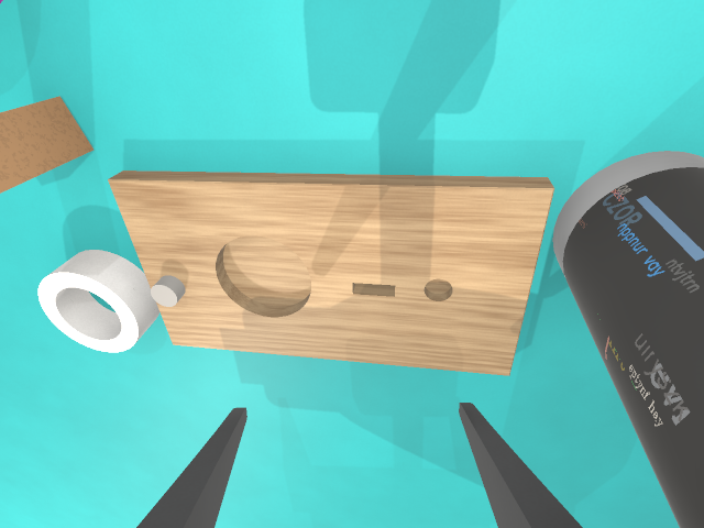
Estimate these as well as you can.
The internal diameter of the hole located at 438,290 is 0.011 m.
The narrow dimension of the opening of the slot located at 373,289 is 0.006 m.
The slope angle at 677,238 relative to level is 90°.
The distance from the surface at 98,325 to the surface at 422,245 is 0.169 m.
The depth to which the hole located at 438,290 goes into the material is 0.005 m.
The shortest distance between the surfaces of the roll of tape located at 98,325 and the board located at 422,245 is 0.006 m.
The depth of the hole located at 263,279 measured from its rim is 0.008 m.
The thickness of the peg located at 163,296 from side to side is 0.012 m.
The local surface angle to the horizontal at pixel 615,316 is 90°.
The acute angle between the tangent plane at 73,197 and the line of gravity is 90°.
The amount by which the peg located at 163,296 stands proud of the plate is 0.007 m.
